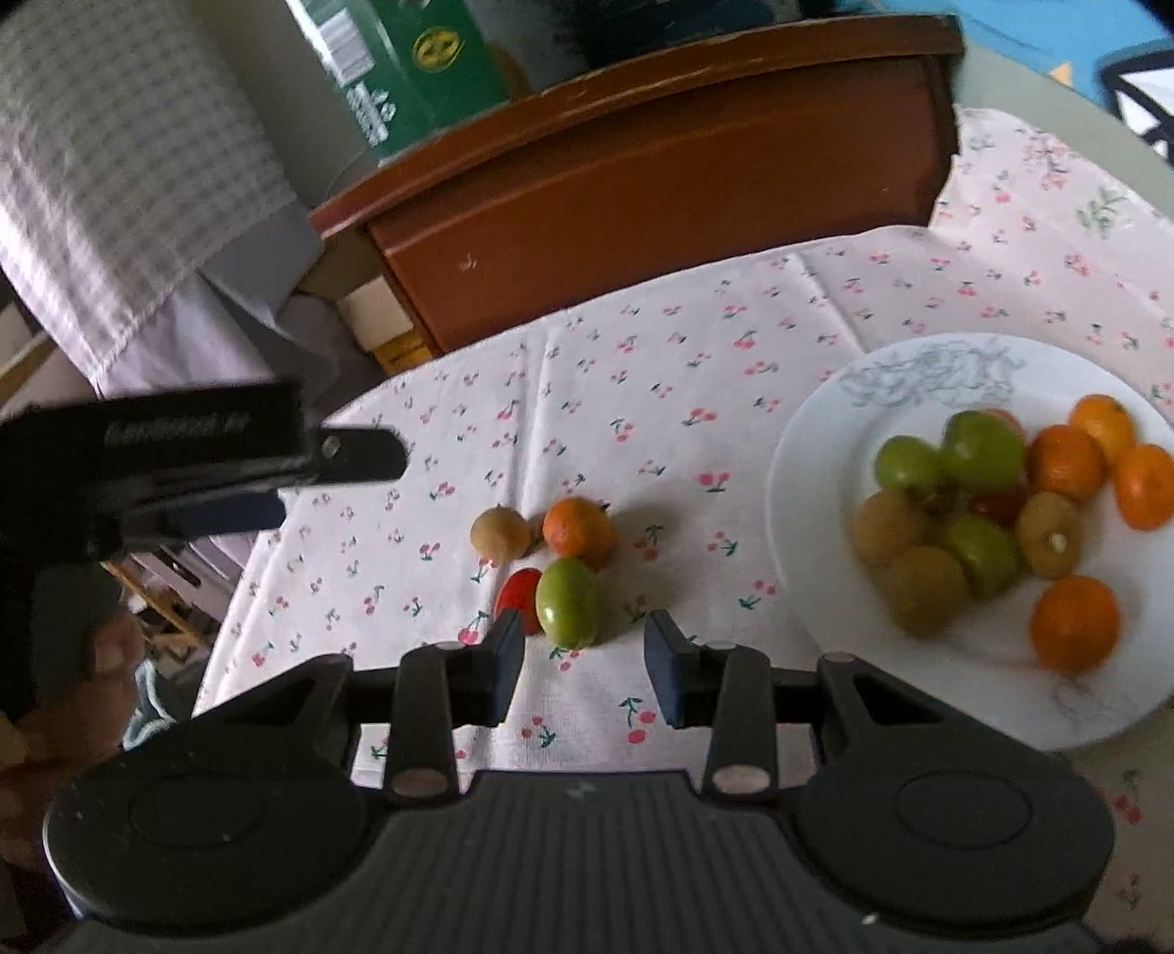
Operator: Which way should the camera turn, left or right, for the kiwi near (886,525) to still be visible after whatever is at the centre of the current view has left the frame?
[1] right
[2] left
Robot: 1
Operator: To have a horizontal scan of the image reach the green fruit near (564,597) only after the kiwi, should it begin at the right or left edge?
[1] right
[2] left
Robot: 1
